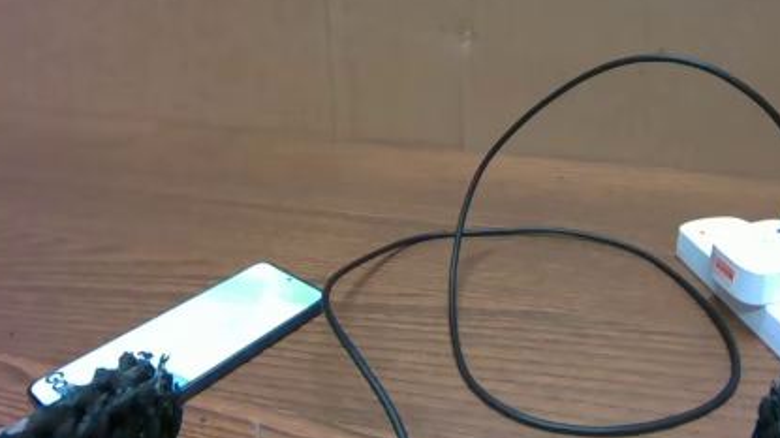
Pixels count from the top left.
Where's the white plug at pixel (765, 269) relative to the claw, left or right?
Right for the white plug at pixel (765, 269).
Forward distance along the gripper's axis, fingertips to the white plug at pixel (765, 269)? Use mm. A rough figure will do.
238 mm from the fingertips.
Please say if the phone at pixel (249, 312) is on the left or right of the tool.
Left, I think.
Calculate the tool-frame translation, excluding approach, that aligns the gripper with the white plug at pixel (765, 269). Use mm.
The gripper should go 169 mm to the right and 134 mm down.
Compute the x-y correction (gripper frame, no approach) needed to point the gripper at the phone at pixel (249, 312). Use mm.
Aligning the claw with the phone at pixel (249, 312) in the gripper frame takes 154 mm to the left and 176 mm down.
